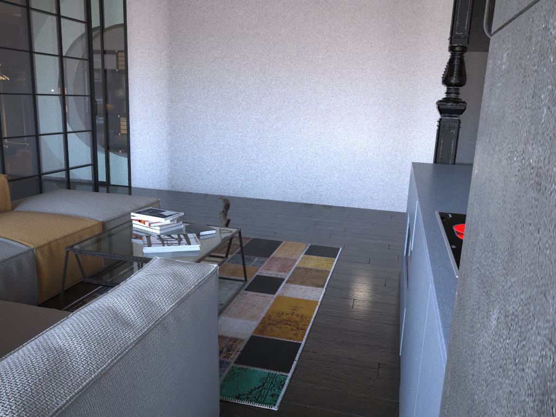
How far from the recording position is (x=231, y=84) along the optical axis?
5.90m

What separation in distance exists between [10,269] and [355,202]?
406 centimetres

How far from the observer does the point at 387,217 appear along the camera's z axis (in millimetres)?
5426

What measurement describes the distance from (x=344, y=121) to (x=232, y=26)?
176cm

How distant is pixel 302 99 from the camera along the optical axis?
5735mm

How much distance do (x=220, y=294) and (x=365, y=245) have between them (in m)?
1.70

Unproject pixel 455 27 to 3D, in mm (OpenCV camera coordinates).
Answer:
(1270, -1316, 3440)

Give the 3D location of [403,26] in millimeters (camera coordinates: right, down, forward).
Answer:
(1383, -2033, 5297)

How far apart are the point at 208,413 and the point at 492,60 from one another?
1.53 m

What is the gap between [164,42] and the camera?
6.00m

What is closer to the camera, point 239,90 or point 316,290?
point 316,290

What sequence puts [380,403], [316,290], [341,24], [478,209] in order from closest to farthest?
[478,209], [380,403], [316,290], [341,24]

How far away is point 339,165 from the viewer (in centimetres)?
579

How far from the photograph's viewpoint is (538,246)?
34 centimetres

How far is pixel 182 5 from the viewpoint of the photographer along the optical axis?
584 cm

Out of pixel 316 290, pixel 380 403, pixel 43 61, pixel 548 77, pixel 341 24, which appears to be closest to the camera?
pixel 548 77

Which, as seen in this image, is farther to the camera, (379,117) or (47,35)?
(379,117)

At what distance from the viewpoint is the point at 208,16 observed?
580cm

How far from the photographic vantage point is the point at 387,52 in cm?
539

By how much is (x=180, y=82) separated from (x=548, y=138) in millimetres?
6098

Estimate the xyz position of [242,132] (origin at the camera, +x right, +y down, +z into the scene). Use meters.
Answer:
(-0.44, -0.98, 6.00)

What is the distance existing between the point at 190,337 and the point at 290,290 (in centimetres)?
175

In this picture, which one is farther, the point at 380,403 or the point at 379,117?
the point at 379,117
